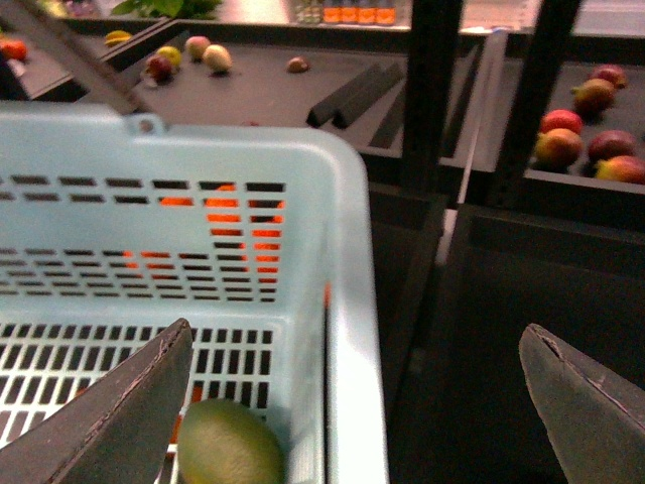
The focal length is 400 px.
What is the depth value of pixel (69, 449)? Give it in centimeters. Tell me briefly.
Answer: Relative to the camera, pixel (69, 449) sits at a depth of 6.1 centimeters.
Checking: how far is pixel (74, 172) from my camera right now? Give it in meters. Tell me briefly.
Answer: The camera is separated from pixel (74, 172) by 0.242 meters.
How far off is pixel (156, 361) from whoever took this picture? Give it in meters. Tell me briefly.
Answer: The z-distance from the camera to pixel (156, 361) is 0.081 meters.
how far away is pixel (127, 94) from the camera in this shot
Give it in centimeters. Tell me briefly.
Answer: Pixel (127, 94) is at a depth of 20.7 centimeters.
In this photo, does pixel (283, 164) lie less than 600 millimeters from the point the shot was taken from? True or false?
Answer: True
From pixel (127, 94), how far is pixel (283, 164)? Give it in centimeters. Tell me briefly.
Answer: A string stretched from pixel (127, 94) to pixel (283, 164) would measure 9.0 centimeters.
